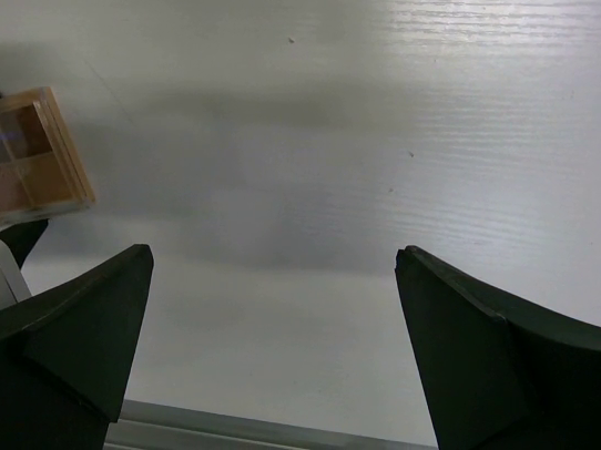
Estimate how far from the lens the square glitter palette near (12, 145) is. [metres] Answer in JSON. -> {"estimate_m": 0.229}
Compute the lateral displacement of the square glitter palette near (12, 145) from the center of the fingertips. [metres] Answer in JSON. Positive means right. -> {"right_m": -0.138}
